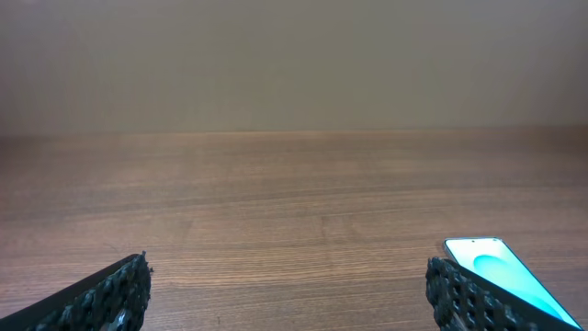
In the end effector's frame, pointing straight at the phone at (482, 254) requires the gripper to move down.
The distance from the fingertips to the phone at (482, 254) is 31.3 centimetres.
